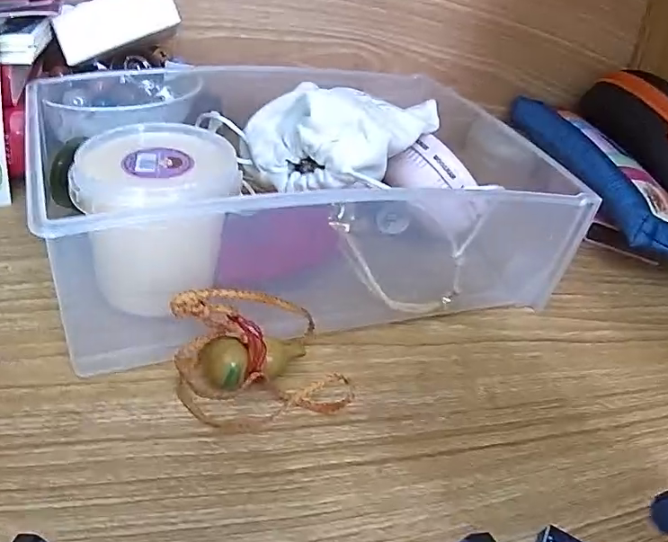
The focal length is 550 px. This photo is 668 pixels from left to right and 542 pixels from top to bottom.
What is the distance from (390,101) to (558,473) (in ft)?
0.830

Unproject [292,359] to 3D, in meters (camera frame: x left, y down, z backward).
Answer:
(0.017, 0.035, -0.220)

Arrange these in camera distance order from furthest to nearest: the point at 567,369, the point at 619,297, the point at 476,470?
1. the point at 619,297
2. the point at 567,369
3. the point at 476,470

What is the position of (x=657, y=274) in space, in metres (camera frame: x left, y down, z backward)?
(-0.268, -0.011, -0.403)

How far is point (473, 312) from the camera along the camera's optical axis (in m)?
0.287

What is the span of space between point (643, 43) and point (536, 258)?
36.1 cm

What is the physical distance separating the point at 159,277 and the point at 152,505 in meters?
0.076

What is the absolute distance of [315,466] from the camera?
0.187 metres

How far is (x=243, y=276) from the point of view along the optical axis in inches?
7.75

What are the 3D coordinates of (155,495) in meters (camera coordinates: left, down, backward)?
(0.058, 0.072, -0.162)

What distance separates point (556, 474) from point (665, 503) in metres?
0.051

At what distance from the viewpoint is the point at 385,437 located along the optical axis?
0.205 meters

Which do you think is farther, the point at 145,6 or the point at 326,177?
the point at 145,6

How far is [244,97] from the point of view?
318 millimetres

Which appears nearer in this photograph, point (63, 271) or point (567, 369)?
point (63, 271)

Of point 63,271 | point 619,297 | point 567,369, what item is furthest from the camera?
point 619,297

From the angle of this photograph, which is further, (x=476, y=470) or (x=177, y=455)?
(x=476, y=470)

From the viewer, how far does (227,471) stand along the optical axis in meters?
0.176

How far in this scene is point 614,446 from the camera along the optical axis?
9.13 inches

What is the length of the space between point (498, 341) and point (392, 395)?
0.078 metres

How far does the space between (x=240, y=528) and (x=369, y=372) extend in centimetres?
9.3

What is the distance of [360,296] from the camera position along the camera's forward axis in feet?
0.770

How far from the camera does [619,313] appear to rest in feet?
1.091
